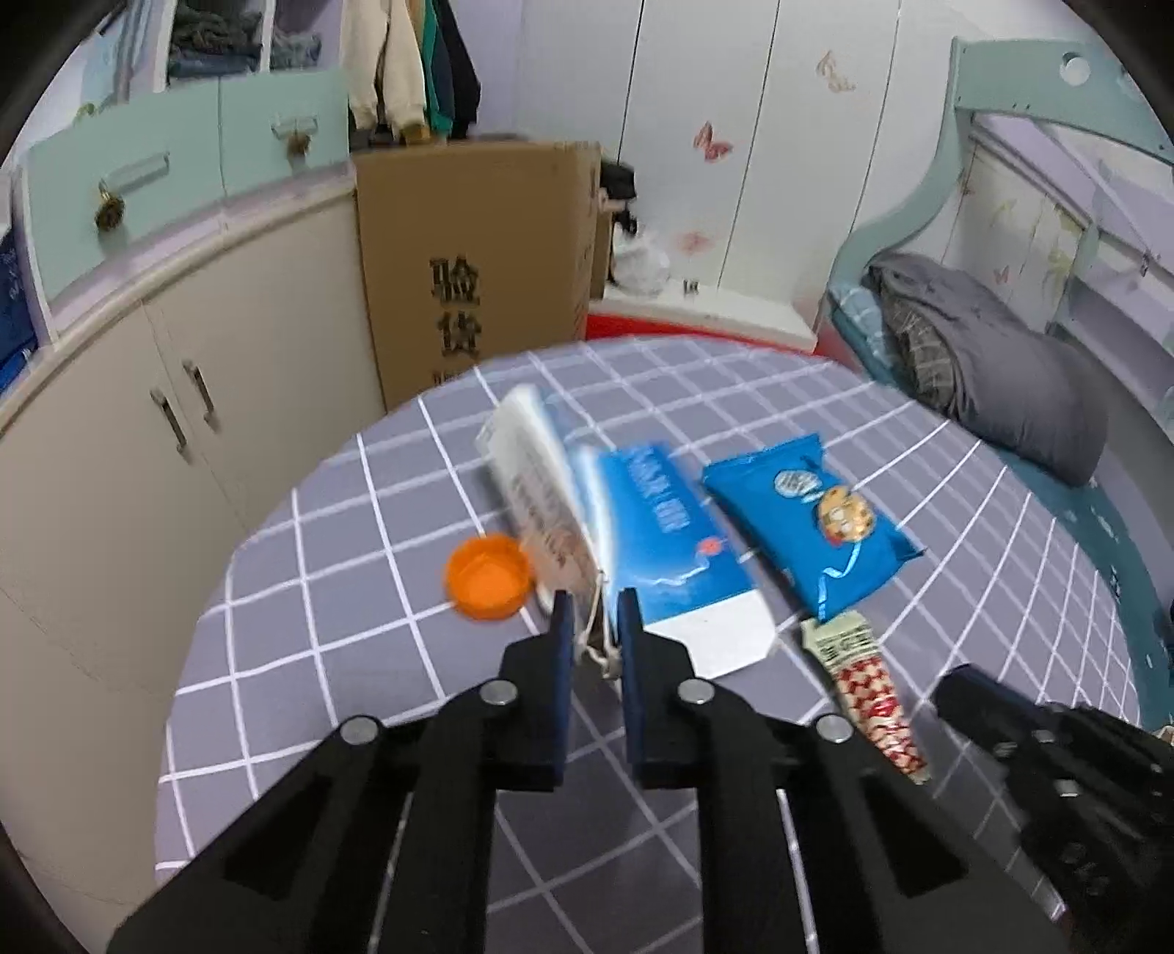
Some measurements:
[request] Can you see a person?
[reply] no
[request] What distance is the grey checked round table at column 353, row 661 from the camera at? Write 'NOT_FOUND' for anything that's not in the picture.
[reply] 132 millimeters
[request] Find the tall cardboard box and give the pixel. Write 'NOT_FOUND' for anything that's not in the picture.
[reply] column 470, row 272
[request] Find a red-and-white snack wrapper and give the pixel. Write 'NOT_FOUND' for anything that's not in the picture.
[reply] column 866, row 676
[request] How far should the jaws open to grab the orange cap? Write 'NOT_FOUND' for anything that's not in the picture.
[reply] 32 millimeters
